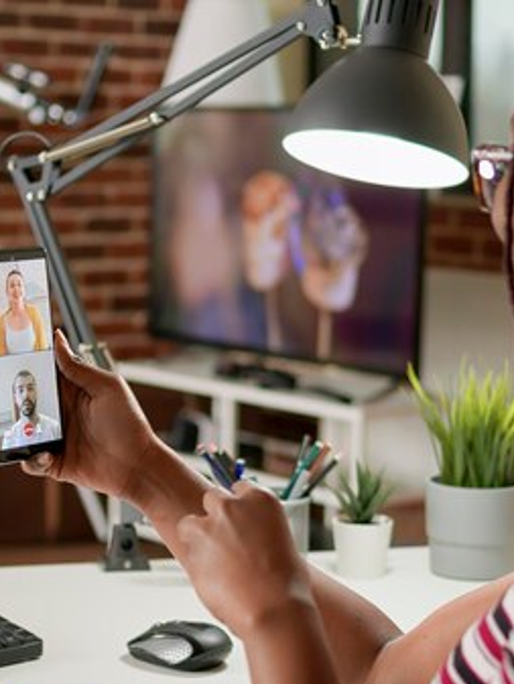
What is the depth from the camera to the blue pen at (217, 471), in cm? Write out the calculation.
Edges: (206, 448), (228, 490)
Real size across the line of sight ≈ 5.1 cm
Size in pixels = sqrt((228 - 206)^2 + (490 - 448)^2) = 47 px
Focal length ≈ 1660 px
Depth = focal length * real size / size in pixels = 1660 * 5.1 / 47 = 180.1 cm
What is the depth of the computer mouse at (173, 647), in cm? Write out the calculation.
Edges: (127, 643), (232, 649)
Real size across the line of sight ≈ 9.7 cm
Size in pixels = sqrt((232 - 127)^2 + (649 - 643)^2) = 105 px
Depth = focal length * real size / size in pixels = 1660 * 9.7 / 105 = 153.4 cm
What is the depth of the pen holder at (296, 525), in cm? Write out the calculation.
Edges: (290, 499), (308, 552)
Real size across the line of sight ≈ 6.3 cm
Size in pixels = sqrt((308 - 290)^2 + (552 - 499)^2) = 56 px
Depth = focal length * real size / size in pixels = 1660 * 6.3 / 56 = 186.8 cm
